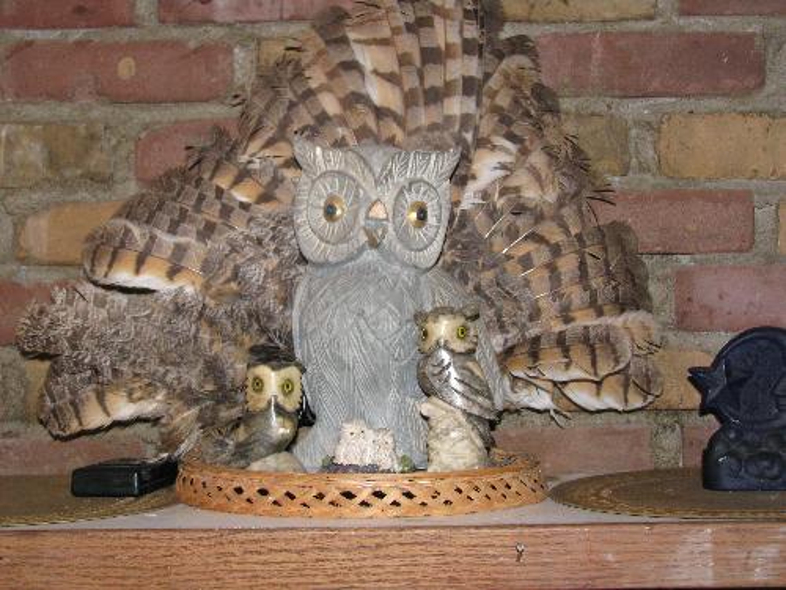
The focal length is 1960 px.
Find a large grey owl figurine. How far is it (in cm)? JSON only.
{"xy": [367, 285], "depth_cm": 162.1}
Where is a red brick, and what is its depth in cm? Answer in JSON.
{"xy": [651, 63], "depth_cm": 188.6}
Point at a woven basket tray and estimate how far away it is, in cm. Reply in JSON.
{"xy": [362, 490], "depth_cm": 152.3}
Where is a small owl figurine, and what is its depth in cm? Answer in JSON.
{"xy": [453, 389], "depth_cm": 158.7}
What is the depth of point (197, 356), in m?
1.714
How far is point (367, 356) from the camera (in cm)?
160.9
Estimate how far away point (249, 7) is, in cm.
189.9
